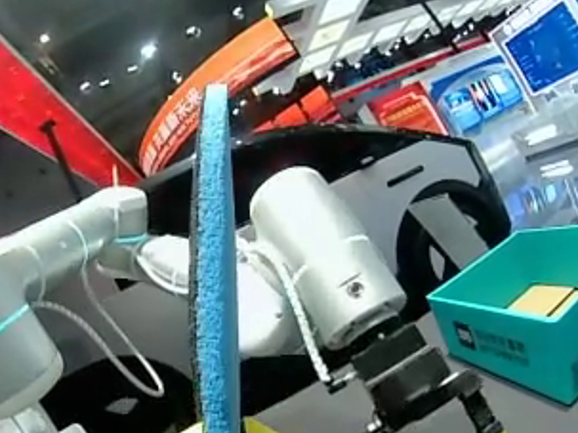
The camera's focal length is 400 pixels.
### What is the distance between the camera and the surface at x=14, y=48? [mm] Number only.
4437

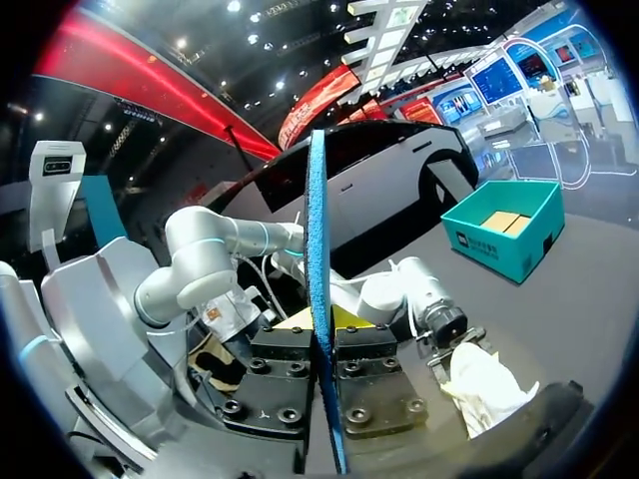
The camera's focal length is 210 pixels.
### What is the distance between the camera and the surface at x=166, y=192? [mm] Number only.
5322

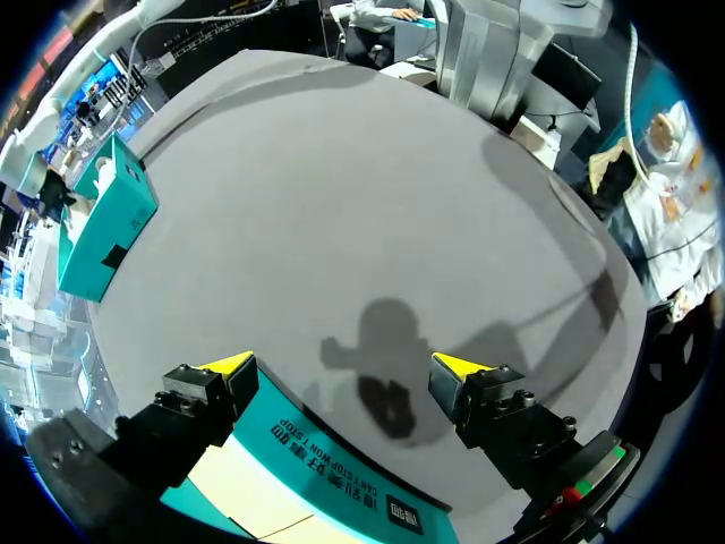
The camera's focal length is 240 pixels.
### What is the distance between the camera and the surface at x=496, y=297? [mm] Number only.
285

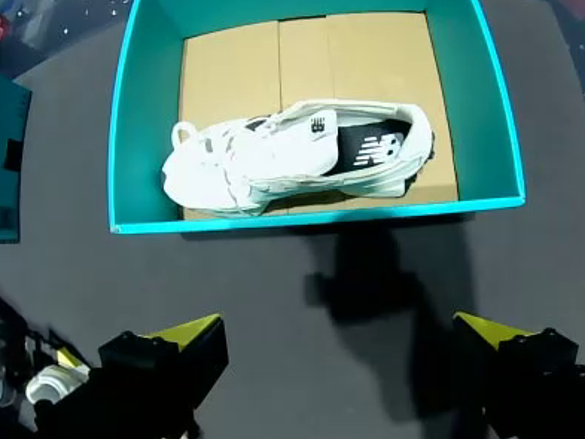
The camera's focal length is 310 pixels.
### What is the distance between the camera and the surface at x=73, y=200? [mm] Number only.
426

